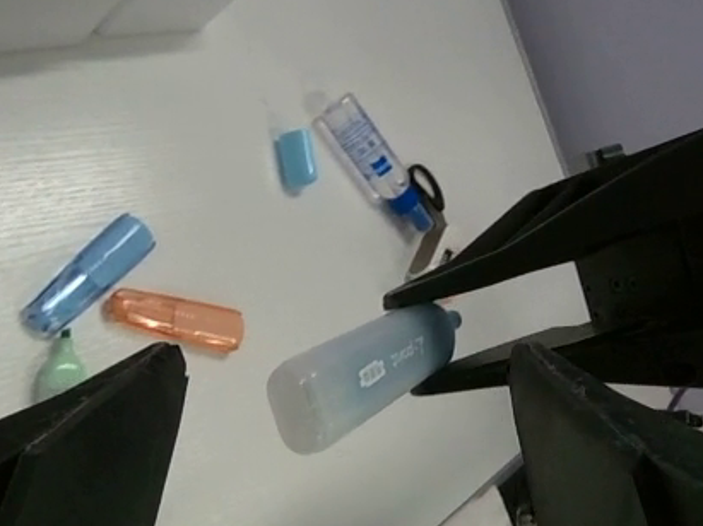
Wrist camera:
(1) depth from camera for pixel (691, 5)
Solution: 72.5 cm.
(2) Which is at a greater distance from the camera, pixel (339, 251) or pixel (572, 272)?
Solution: Pixel (572, 272).
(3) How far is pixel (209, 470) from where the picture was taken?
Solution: 39.5 cm.
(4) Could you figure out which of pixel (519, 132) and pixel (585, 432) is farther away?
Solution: Pixel (519, 132).
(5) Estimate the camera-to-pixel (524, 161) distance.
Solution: 74.6 cm.
